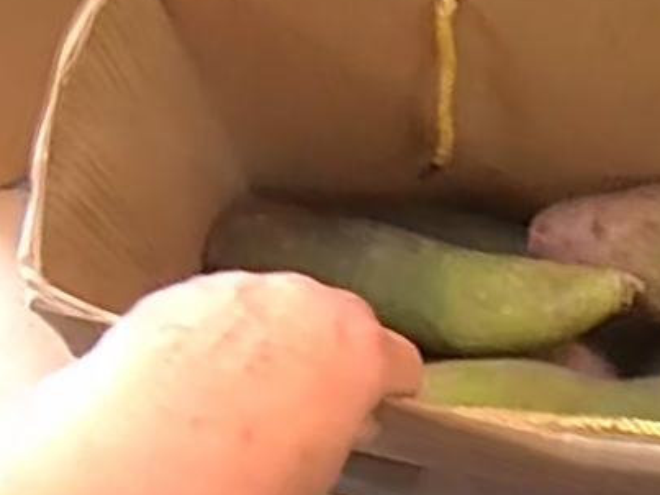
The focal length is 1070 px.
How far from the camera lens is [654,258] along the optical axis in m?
0.49

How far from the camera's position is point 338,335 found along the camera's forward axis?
286mm

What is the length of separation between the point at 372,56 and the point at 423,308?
124mm

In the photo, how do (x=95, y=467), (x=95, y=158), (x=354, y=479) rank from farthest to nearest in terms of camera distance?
(x=354, y=479)
(x=95, y=158)
(x=95, y=467)

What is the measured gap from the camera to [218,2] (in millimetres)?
430

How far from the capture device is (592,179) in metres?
0.54

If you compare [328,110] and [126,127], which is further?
[328,110]

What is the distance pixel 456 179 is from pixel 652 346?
0.14 metres

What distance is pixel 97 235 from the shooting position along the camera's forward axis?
16.34 inches

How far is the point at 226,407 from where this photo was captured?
10.15 inches

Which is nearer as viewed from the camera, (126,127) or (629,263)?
(126,127)

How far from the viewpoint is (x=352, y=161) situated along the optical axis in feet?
1.95

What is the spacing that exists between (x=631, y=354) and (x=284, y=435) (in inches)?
13.05

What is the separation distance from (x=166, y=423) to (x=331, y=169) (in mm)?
377

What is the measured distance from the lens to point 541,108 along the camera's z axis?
0.49 metres

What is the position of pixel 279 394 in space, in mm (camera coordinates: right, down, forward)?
(-12, 37, 268)

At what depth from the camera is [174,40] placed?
45.1cm

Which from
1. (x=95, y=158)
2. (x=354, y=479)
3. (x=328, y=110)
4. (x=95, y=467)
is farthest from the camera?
(x=354, y=479)

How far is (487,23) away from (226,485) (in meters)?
0.25

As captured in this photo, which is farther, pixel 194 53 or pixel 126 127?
pixel 194 53

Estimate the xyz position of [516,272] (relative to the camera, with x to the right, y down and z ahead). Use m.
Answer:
(0.089, 0.012, 0.504)

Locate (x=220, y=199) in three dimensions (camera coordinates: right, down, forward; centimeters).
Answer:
(-5.8, -2.6, 57.6)

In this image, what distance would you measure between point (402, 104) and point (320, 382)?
0.25 meters
